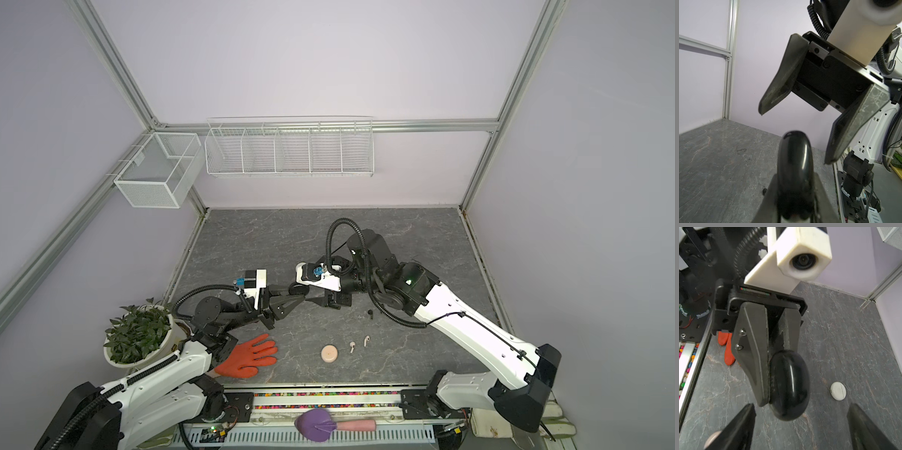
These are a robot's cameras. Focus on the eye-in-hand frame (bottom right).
The left/right gap between the gripper fingers and the eggplant near 788,384 measures 7 mm left.
Aiming the end effector at the eggplant near 788,384 requires, in the camera image, a move up.
